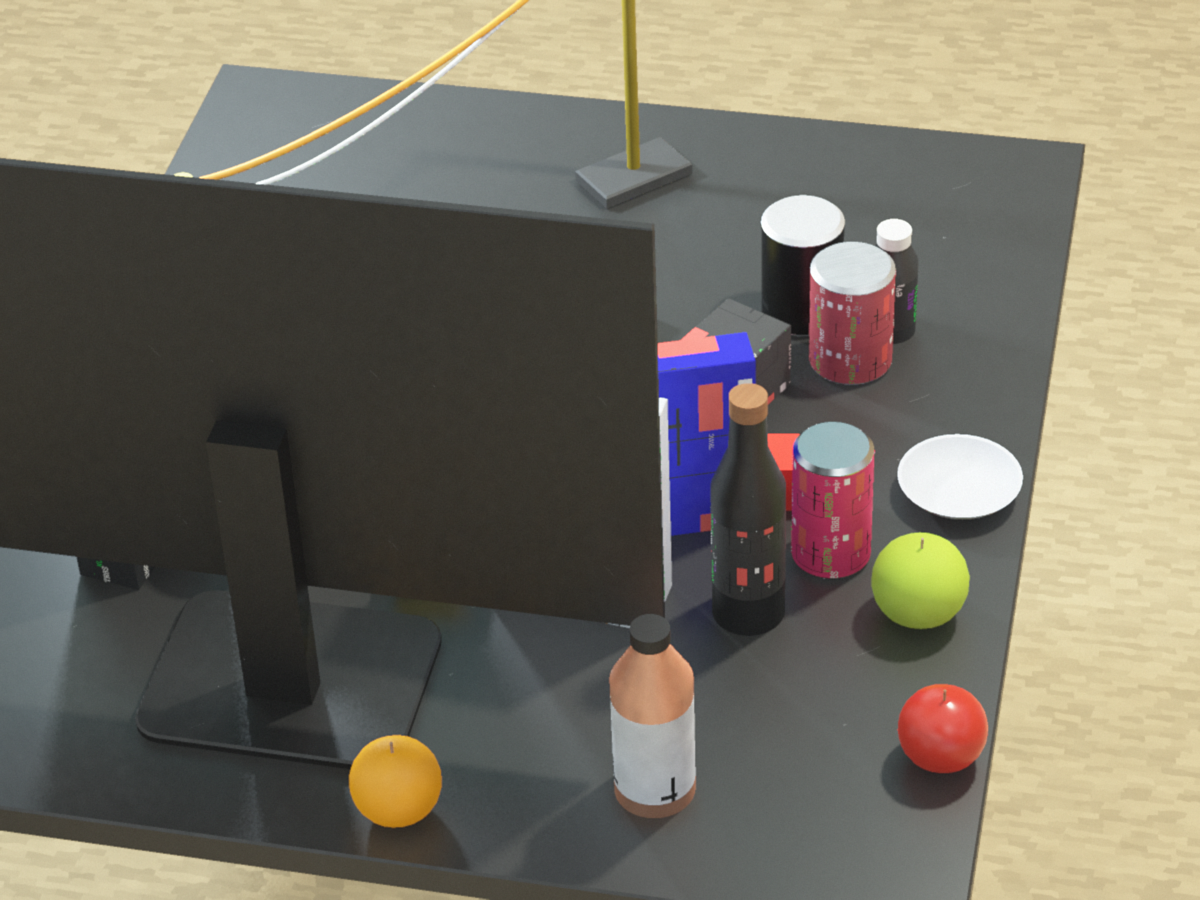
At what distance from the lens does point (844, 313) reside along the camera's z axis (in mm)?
2654

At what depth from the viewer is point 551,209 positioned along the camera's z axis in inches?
115.09

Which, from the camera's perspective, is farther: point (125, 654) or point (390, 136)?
point (390, 136)

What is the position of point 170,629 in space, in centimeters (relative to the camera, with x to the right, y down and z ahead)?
(-35.4, 14.8, 250.7)

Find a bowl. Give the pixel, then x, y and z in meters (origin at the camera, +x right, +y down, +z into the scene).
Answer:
(960,476), at (0.309, 0.023, 2.610)

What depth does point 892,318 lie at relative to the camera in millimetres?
2689

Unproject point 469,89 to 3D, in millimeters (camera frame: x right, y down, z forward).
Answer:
(-132, -365, 3080)

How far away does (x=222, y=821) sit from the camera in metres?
2.346

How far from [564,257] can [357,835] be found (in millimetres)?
512

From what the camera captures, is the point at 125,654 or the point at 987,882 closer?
the point at 125,654

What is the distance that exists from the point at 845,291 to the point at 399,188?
529mm

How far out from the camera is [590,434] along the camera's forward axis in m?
2.205

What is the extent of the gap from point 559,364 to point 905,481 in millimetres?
520

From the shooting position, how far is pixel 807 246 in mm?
2693

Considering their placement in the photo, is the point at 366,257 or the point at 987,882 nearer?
the point at 366,257

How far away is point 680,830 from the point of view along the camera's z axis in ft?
7.623

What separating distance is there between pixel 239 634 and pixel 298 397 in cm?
24.1

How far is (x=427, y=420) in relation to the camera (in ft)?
7.315
